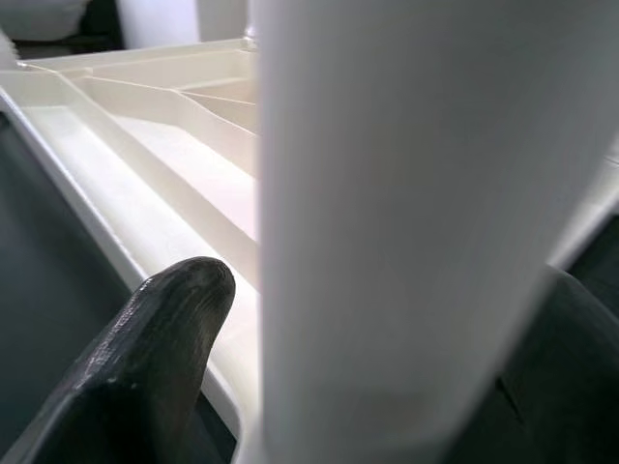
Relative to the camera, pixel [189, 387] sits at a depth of 7.4 cm.
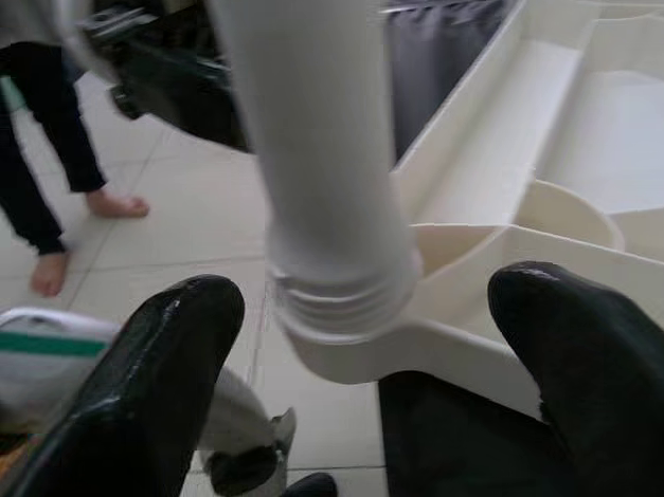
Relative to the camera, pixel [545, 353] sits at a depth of 8.4 cm.
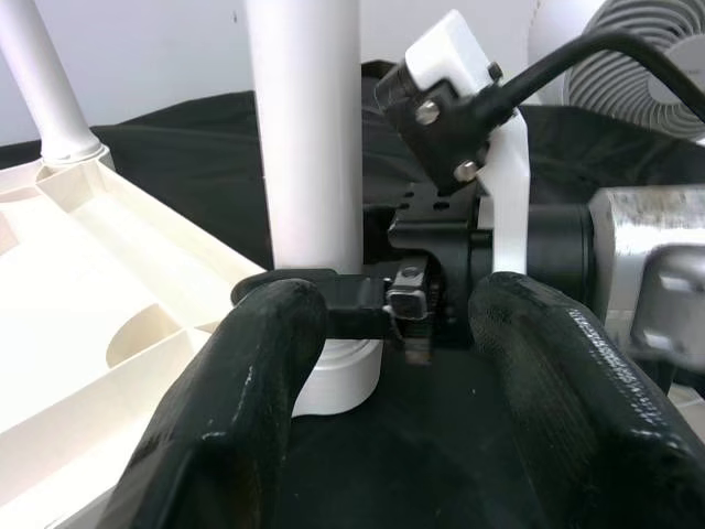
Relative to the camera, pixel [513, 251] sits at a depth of 14.3 cm.
